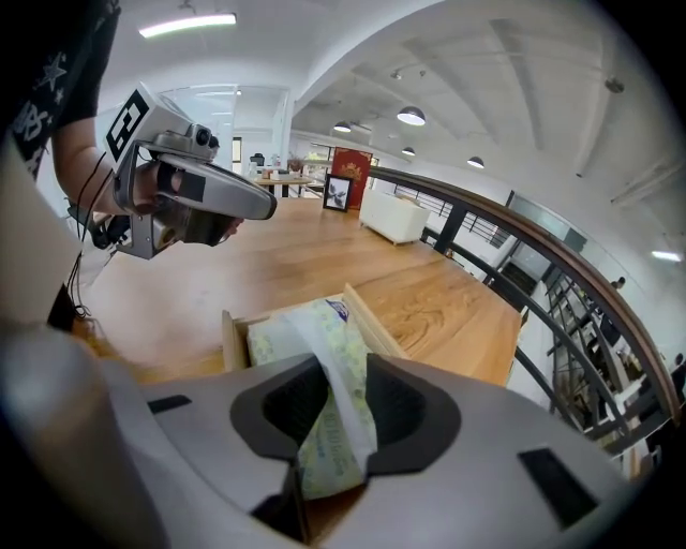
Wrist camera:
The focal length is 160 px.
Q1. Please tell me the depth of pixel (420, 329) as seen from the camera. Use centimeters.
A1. 24.5 cm

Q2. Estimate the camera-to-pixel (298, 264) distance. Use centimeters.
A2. 32.7 cm

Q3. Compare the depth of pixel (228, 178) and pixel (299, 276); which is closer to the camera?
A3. Pixel (228, 178)

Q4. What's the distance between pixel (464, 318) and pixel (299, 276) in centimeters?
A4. 34.2 cm

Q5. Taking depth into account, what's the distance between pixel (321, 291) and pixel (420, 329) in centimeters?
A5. 18.0 cm

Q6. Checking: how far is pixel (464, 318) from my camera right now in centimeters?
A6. 28.2 cm

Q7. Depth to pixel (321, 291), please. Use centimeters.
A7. 27.7 cm

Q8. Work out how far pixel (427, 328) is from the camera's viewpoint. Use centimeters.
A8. 24.9 cm

